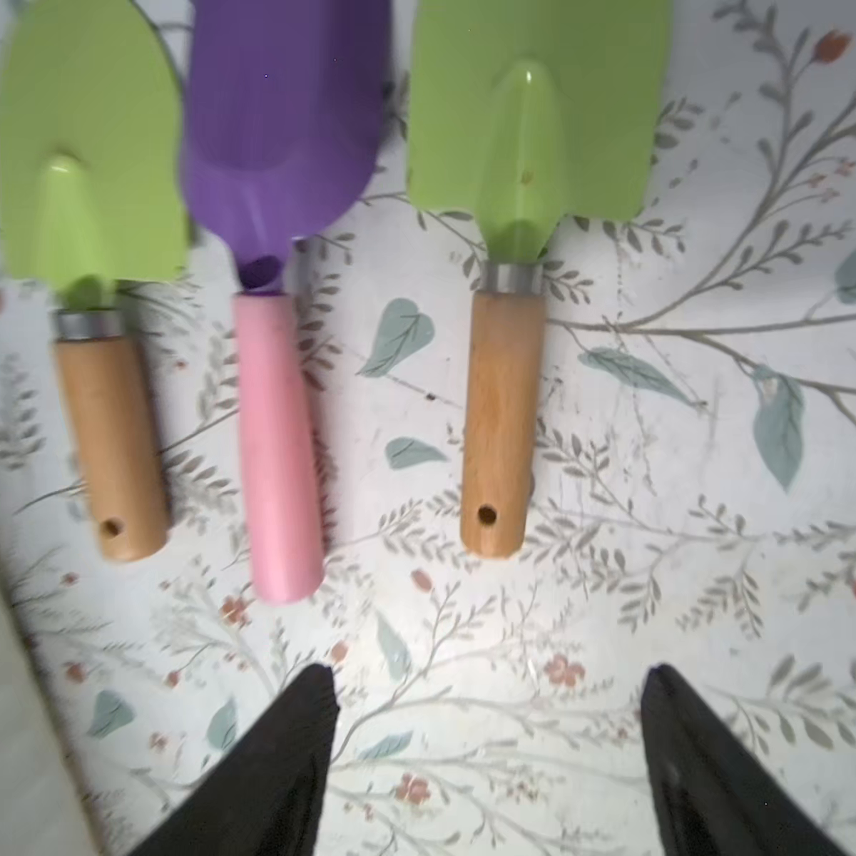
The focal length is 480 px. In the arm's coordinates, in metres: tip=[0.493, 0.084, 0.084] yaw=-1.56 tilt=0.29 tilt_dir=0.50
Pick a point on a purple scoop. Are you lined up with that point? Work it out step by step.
Purple scoop: pixel (281, 112)
Spot straight below the gripper: (522, 546)
Error right in the image ≈ -0.069 m
Error up in the image ≈ 0.119 m
Image right, in the arm's axes = (cos(yaw), sin(yaw)) = (cos(-1.56), sin(-1.56)) = (0.011, -1.000)
Image up, in the arm's axes = (-sin(yaw), cos(yaw)) = (1.000, 0.011)
Move = error right × image right + error up × image up = -0.069 × (0.011, -1.000) + 0.119 × (1.000, 0.011) = (0.118, 0.070) m
Target = tip + move = (0.493, 0.084) + (0.118, 0.070) = (0.611, 0.154) m
Length of the move = √(0.118² + 0.070²) = 0.137 m
Lined up (within 0.02 m)? 0.137 ≥ 0.02, so no
